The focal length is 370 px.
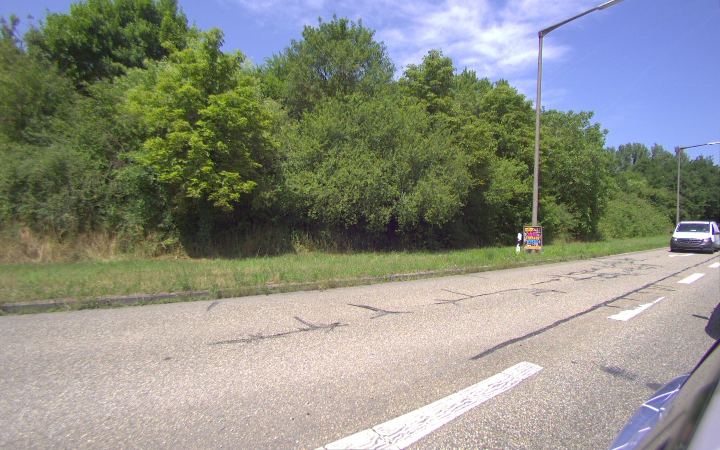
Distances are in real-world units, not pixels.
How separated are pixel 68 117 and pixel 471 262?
51.9 ft

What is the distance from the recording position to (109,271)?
8413mm

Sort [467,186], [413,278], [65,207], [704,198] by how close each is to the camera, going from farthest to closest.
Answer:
[704,198] → [467,186] → [65,207] → [413,278]

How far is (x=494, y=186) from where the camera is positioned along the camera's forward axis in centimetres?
1848

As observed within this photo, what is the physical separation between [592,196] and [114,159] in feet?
104

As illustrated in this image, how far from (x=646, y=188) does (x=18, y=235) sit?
68712 millimetres

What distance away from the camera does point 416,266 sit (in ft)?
33.2

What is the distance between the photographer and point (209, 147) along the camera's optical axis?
11.3 metres

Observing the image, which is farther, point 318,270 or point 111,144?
point 111,144

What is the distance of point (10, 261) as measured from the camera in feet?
35.1

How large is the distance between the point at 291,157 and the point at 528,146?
577 inches

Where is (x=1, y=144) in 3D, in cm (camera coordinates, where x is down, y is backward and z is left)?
(-286, -1449, 1376)

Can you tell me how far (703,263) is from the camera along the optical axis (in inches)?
575

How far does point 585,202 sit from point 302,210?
25027 mm

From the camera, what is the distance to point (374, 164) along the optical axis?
14.1m

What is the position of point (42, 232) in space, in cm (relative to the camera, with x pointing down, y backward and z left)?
(36, -1175, 988)

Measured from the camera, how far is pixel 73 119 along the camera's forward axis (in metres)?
13.8

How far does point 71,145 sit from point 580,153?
32.1 meters

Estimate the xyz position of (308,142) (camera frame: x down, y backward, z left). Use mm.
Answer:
(-2954, -14656, 1832)

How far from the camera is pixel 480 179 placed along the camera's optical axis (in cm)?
1774

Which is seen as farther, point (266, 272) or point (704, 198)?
point (704, 198)

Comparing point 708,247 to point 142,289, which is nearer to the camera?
point 142,289

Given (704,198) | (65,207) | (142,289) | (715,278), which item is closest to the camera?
(142,289)
